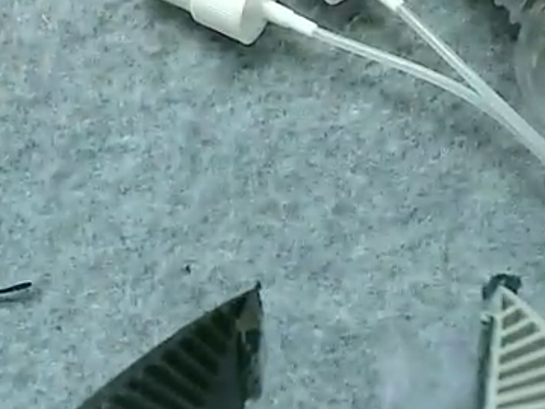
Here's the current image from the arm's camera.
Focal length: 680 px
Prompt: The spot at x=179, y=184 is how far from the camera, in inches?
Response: 7.9 inches

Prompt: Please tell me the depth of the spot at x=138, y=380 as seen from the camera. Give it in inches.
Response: 4.2 inches

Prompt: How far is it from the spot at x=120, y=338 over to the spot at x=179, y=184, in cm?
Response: 4.8 centimeters

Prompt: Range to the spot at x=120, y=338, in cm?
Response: 19.9 centimeters

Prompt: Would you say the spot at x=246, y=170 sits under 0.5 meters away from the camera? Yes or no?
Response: Yes

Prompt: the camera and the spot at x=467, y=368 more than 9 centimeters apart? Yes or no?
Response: Yes

